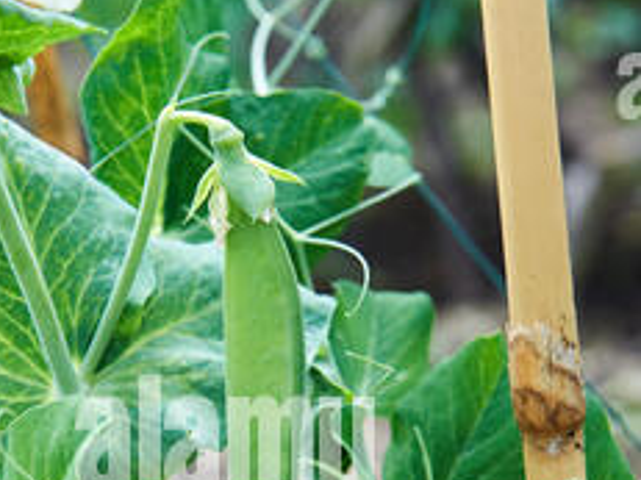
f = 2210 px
the green pea pod at (x=262, y=392) distance to camera (centimetres): 40
point-to-point distance the plant stem at (x=137, y=240)–the green pea pod at (x=262, y=392) (centimetres): 4
distance the point at (x=54, y=420) to the point at (x=4, y=381) (centimetres): 3
